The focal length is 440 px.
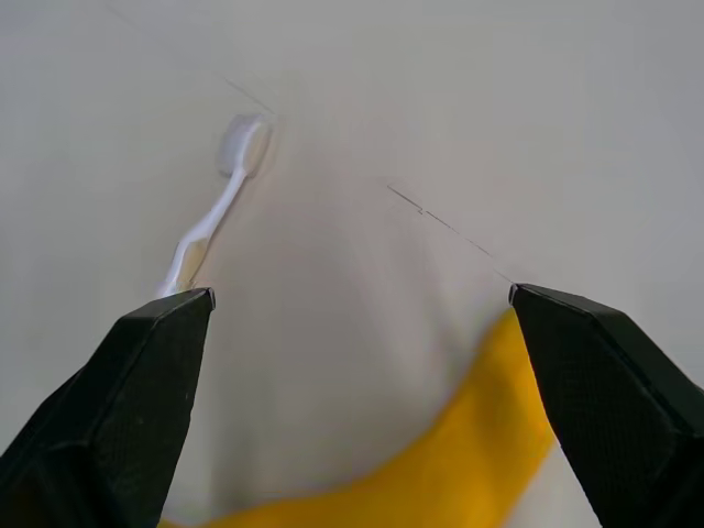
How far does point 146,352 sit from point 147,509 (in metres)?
0.024

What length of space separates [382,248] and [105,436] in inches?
5.24

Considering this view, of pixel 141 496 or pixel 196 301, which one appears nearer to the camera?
pixel 141 496

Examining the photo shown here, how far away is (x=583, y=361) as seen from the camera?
74 millimetres

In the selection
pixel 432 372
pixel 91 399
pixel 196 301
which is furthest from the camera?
pixel 432 372

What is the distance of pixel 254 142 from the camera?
0.664 ft

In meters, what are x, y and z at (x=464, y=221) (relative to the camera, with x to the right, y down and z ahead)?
(0.049, -0.016, 0.176)

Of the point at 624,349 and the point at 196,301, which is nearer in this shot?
the point at 624,349

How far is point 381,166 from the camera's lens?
7.62 inches

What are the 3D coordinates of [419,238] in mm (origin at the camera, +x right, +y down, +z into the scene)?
(30, -10, 177)

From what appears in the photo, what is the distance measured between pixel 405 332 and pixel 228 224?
9.2 cm

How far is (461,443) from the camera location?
13.0 cm

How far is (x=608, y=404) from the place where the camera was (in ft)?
0.222

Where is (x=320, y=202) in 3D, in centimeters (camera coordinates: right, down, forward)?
(-1.0, -2.6, 19.3)

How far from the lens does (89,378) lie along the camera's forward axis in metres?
0.063

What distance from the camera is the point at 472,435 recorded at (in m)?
0.130

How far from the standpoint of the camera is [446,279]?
169mm

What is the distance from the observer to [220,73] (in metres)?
0.229

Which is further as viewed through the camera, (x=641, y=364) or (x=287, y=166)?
(x=287, y=166)

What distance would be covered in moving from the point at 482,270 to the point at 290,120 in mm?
115

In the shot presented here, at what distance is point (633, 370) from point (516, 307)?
0.040 metres

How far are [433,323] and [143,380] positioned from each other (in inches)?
4.54

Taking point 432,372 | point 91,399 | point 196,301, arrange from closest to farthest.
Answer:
point 91,399, point 196,301, point 432,372
